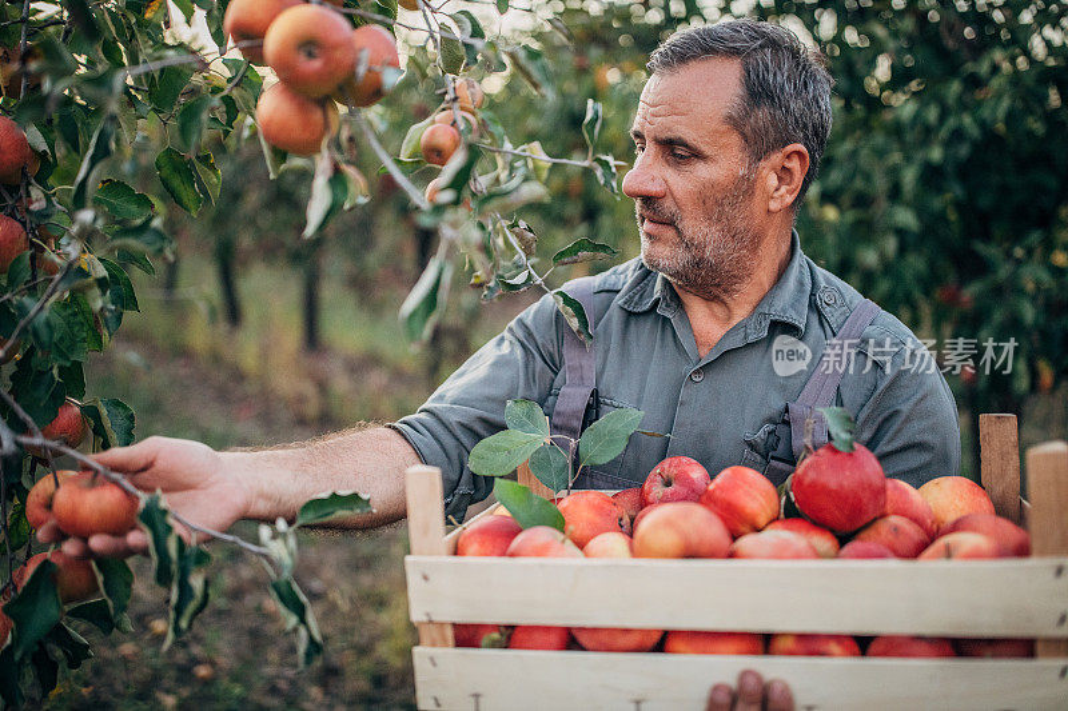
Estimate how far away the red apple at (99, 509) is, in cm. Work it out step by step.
Endpoints: (51, 505), (138, 505)
Physical size ≈ 10.3 cm
Size in pixels = 138 - 51 = 87 px
Focal length ≈ 840 px
Distance from the camera = focal length × physical size / size in pixels = 840 × 10.3 / 87 = 99.4 cm
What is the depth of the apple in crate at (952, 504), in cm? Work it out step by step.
Endpoints: (933, 524), (993, 503)
Physical size ≈ 8.9 cm
Size in pixels = √((993 - 933)² + (524 - 503)²) = 64 px
Distance from the camera = focal length × physical size / size in pixels = 840 × 8.9 / 64 = 116.8 cm
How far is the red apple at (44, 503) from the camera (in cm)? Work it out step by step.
Endpoints: (65, 470), (31, 528)
Physical size ≈ 8.2 cm
Size in pixels = √((65 - 31)² + (528 - 470)²) = 67 px
Distance from the camera = focal length × physical size / size in pixels = 840 × 8.2 / 67 = 102.8 cm
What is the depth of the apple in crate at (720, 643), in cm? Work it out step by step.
Endpoints: (664, 642), (764, 644)
Physical size ≈ 11.5 cm
Size in pixels = √((764 - 664)² + (644 - 642)²) = 100 px
Distance from the camera = focal length × physical size / size in pixels = 840 × 11.5 / 100 = 96.6 cm
